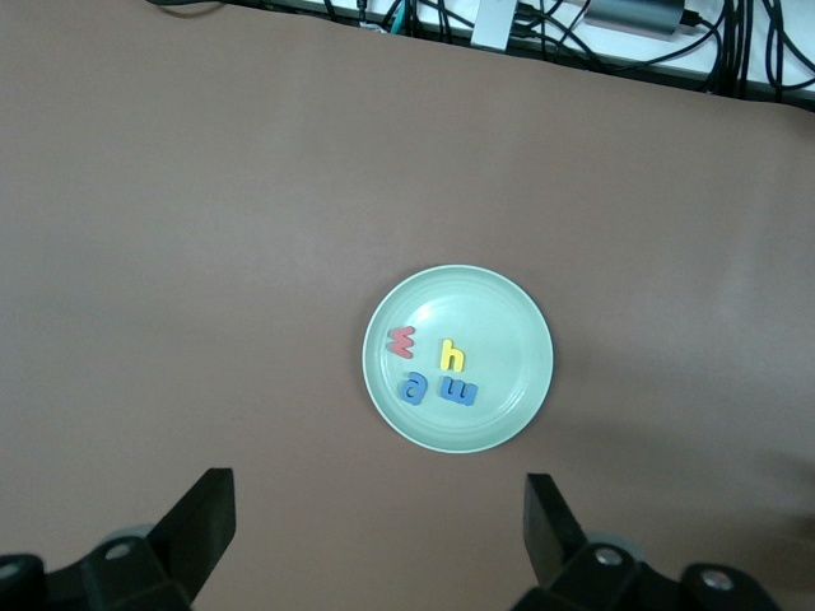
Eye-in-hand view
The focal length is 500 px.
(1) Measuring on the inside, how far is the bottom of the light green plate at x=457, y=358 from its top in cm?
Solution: 2.0 centimeters.
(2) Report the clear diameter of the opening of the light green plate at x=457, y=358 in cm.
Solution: 18.8 centimeters.
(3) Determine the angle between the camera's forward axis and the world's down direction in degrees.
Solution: 5 deg.
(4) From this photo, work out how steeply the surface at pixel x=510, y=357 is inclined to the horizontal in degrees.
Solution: 4 deg.
